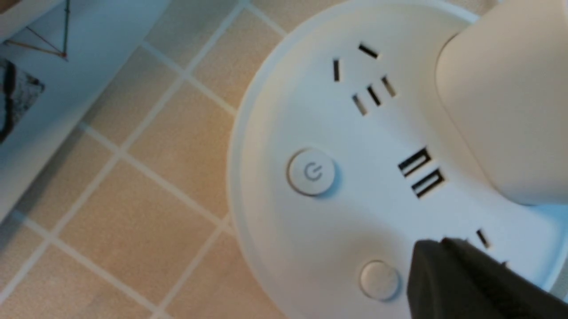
Regarding the picture, is the plain round button @ (x=379, y=279) down or up from the power-symbol button @ (x=312, y=172)? -> down
Quick one: the plain round button @ (x=379, y=279) narrower than 0.04 metres? Reply YES or NO. -> YES
Would moving the plain round button @ (x=379, y=279) left or right bring it to the horizontal centre of the image? -> left
